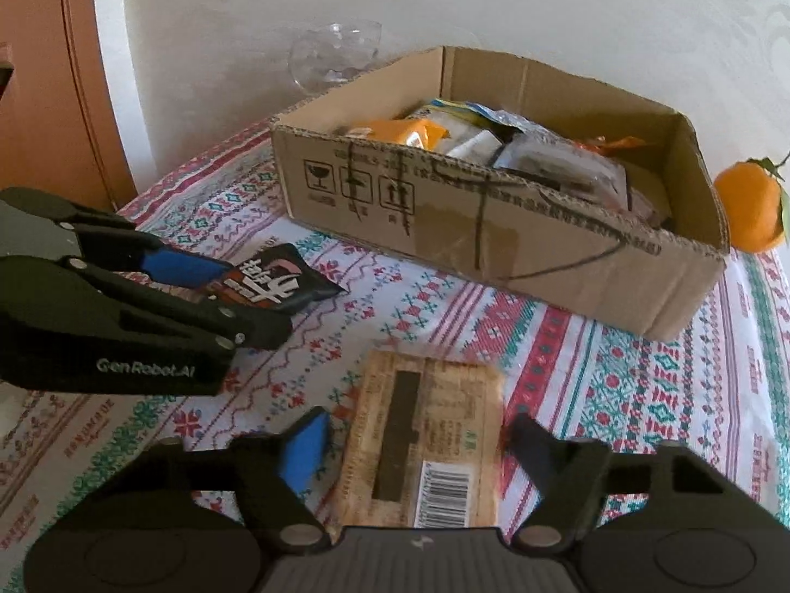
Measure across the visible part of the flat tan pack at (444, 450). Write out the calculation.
Real size ≈ 5.0 cm
Endpoints: (346, 441), (500, 456)
Apparent size = √((500 - 346)² + (456 - 441)²) = 155 px
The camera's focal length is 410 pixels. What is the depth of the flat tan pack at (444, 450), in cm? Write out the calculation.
Depth = focal length · real size / apparent size = 410 · 5.0 / 155 = 13.2 cm
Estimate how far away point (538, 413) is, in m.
0.171
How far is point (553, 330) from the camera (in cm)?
20.4
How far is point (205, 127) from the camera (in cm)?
61.2
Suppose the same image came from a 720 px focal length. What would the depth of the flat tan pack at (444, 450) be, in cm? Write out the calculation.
Depth = focal length · real size / apparent size = 720 · 5.0 / 155 = 23.2 cm
